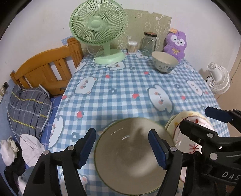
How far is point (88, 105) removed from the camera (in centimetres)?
27.5

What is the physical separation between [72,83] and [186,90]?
18.43 inches

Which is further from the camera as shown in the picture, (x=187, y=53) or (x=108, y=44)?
(x=187, y=53)

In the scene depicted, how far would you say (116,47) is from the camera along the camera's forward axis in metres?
0.504

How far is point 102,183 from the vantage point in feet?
0.498

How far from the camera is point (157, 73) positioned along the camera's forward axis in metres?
0.369

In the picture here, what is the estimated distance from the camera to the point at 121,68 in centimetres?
38.9

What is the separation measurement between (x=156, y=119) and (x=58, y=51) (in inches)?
26.19

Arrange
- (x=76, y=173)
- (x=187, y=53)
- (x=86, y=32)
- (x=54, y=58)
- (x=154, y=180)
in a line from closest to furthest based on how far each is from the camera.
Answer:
(x=76, y=173) → (x=154, y=180) → (x=86, y=32) → (x=54, y=58) → (x=187, y=53)

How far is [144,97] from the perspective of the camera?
0.290 m

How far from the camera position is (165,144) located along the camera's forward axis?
0.258 feet

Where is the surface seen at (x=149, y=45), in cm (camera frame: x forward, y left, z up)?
(40.7, -15.0, 32.3)

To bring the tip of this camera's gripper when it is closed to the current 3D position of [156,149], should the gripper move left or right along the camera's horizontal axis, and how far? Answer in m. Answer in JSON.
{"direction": "right", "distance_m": 0.035}

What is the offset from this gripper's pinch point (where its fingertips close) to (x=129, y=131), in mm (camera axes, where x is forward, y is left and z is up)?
(13, -13, -6)

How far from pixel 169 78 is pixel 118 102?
250 mm

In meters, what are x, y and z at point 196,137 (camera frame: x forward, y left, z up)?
(0.070, -0.079, -0.035)

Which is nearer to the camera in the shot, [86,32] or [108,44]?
[86,32]

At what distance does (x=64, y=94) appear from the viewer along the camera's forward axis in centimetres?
30.7

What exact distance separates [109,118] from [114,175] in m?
0.163

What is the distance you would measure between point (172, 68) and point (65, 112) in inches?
17.20

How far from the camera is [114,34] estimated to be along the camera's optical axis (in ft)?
0.923

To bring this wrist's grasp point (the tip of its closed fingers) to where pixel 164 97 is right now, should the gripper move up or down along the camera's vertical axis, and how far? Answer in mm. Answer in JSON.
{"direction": "up", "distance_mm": 64}

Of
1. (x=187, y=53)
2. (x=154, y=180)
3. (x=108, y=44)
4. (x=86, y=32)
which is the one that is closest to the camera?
(x=154, y=180)

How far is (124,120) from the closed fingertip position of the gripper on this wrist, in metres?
0.023

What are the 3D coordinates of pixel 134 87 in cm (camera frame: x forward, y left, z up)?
(31.8, -4.3, 6.4)

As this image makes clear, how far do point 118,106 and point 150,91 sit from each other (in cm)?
12.5

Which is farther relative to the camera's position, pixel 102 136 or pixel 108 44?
pixel 108 44
